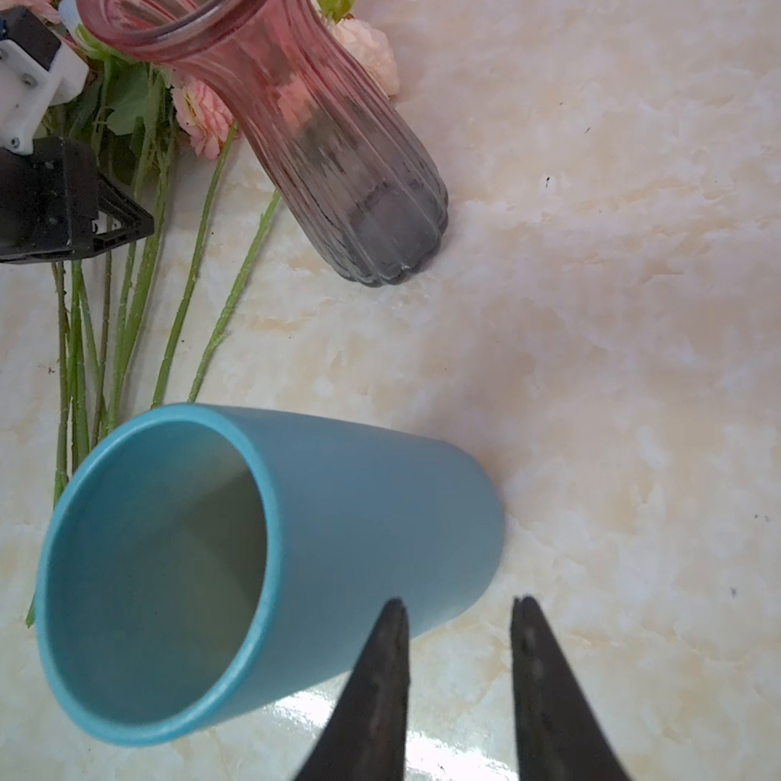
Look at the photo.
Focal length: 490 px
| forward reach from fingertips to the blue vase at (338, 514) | 35 millimeters |
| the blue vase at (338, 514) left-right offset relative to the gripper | 30 millimeters to the left |
